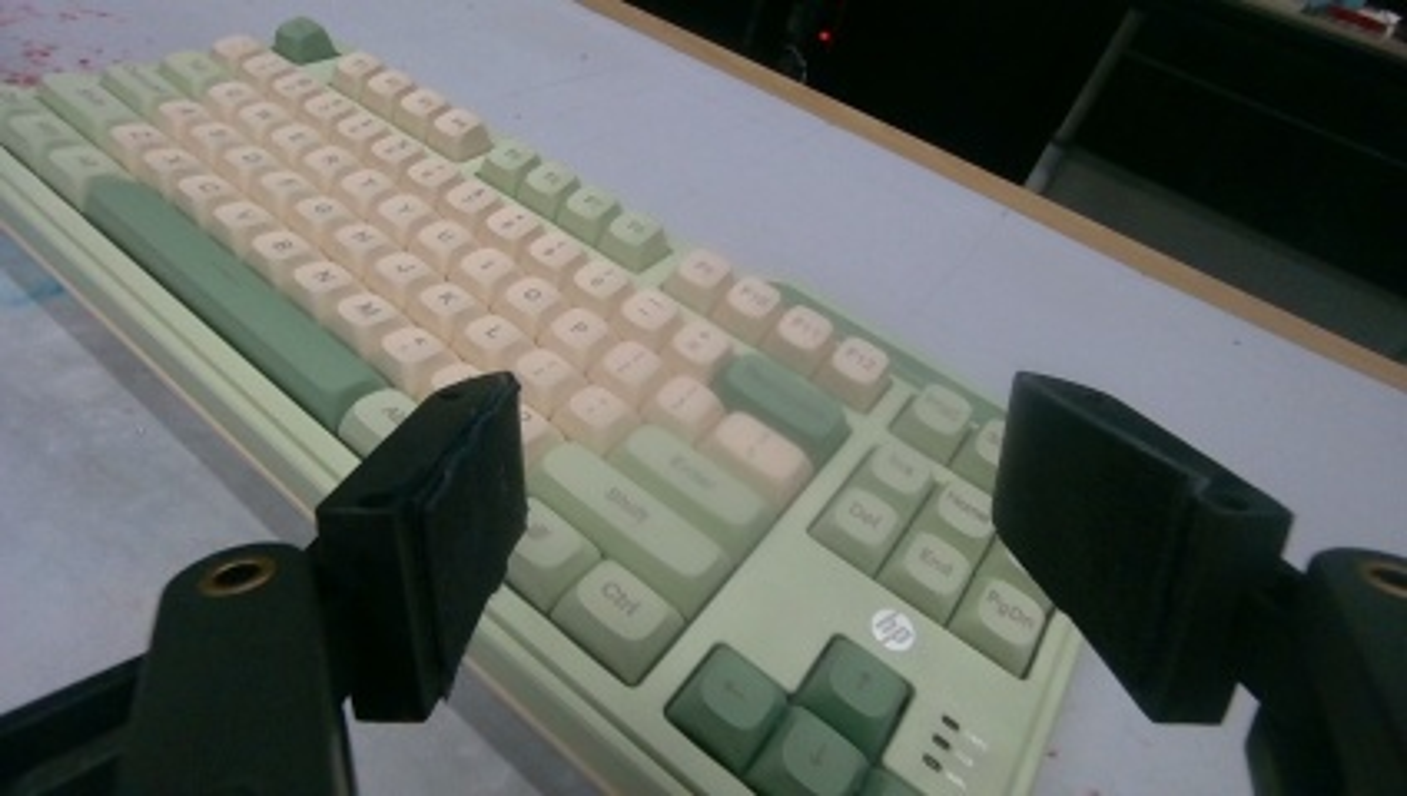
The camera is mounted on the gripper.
If a waterline drawn on the image rose steadily from its bottom edge, which of the Ctrl key located at 612,615 or the green spacebar would it reach last?
the green spacebar
If the Ctrl key located at 612,615 and the green spacebar swapped places, which one would move rightward in the picture, the green spacebar or the Ctrl key located at 612,615?
the green spacebar
With image rows numbered from the top starting at zero, is the row number of the Ctrl key located at 612,615 larger than that of the green spacebar?
yes
To get the green spacebar more centred, should the arm rotate the camera a bit left?
yes
